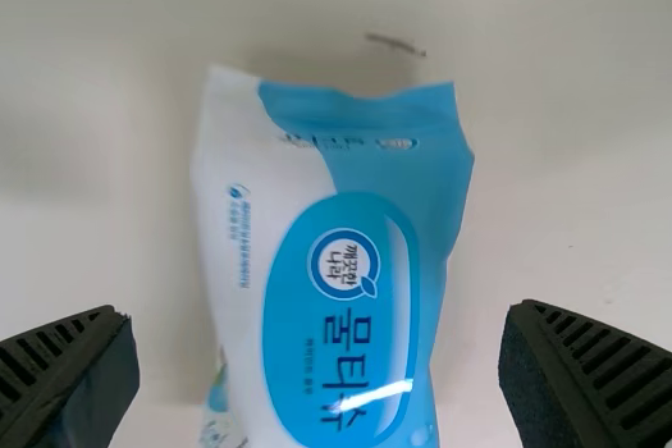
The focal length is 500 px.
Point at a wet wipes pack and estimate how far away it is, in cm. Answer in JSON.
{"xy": [332, 192], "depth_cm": 13.8}
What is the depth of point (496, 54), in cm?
18.5
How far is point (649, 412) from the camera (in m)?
0.08
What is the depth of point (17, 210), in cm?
16.8
